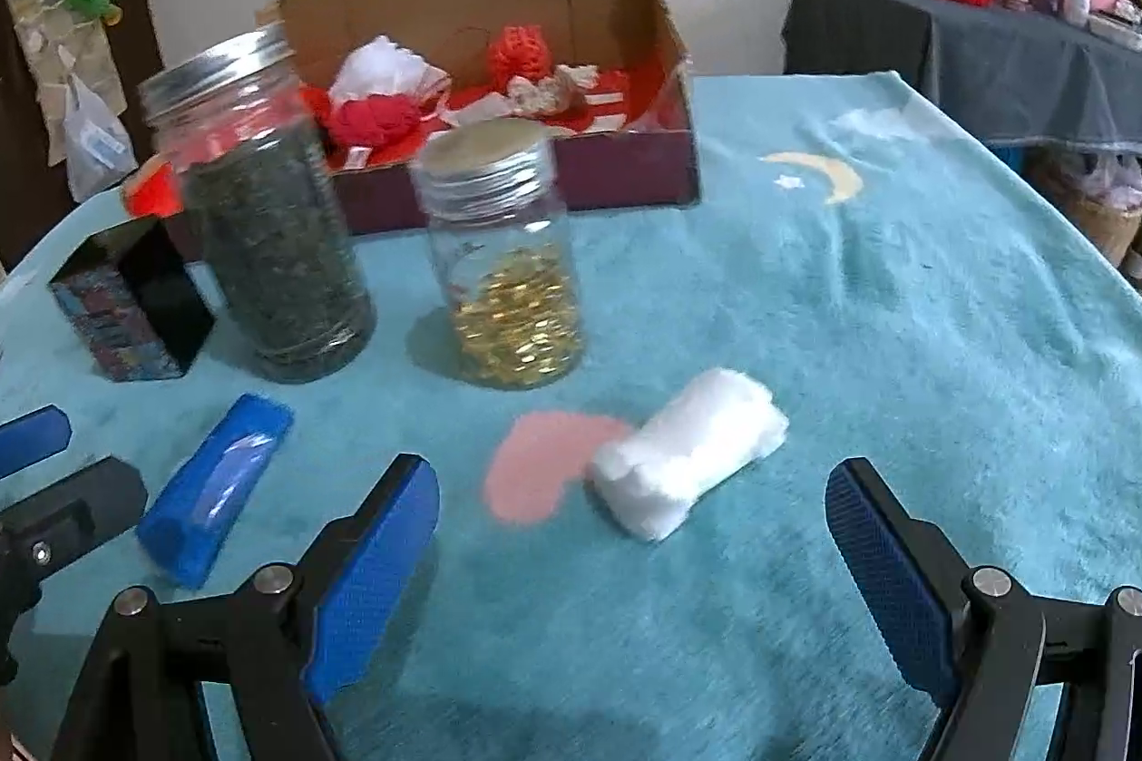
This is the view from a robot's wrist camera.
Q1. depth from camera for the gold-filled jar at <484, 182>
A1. 139 mm

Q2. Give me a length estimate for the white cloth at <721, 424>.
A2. 51 mm

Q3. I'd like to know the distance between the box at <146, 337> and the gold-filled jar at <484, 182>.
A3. 187 mm

